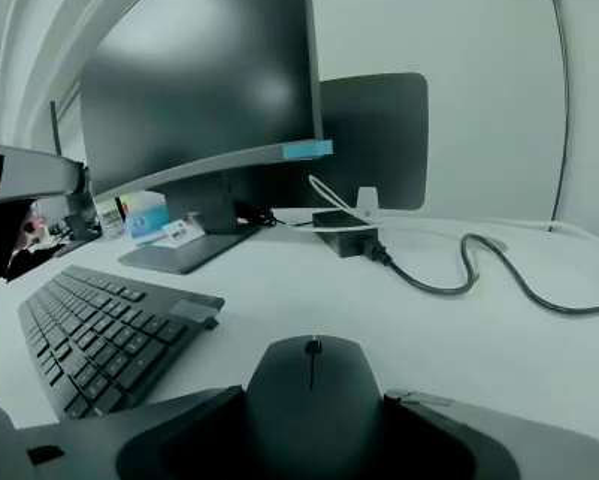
Q1. Depth check: which is nearer the camera, point (x=356, y=322) or point (x=230, y=151)?
A1. point (x=356, y=322)

Q2. Point (x=205, y=130) closer than 5 inches to the lens?
A2. No.

Q3. Can you tell if point (x=280, y=349) is closer to the camera than point (x=281, y=278)?
A3. Yes.

Q4. Depth estimate for point (x=380, y=78), please. Use inches.
A4. 12.7

Q5. How far are point (x=380, y=78) and point (x=235, y=153) from each other in inches?
A5. 10.8

Q6. So how far away from us is point (x=235, y=153) in this picture in inches?
A6. 9.2

Q7. Let me check the distance from point (x=356, y=322) to point (x=281, y=278). Use inches.
A7. 3.9

